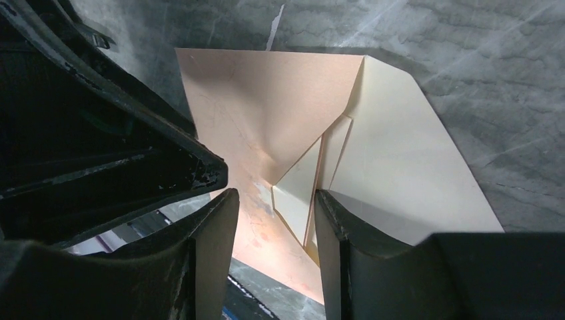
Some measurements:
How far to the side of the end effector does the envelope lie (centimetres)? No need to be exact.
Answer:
right 2 cm
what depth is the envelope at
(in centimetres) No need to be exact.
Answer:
13 cm
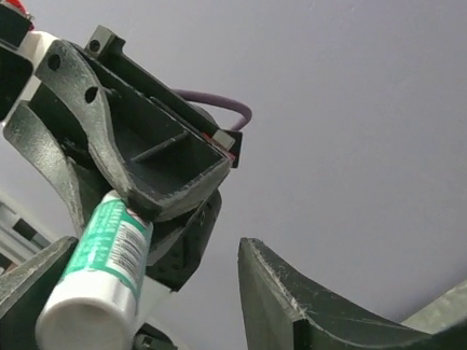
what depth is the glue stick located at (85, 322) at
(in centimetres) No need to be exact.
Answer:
10 cm
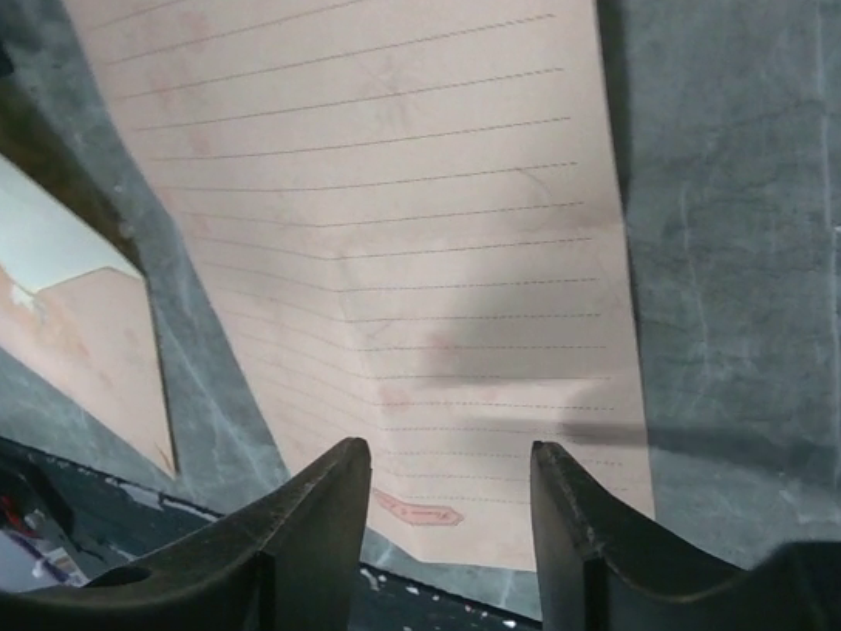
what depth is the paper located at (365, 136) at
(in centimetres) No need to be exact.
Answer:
14 cm
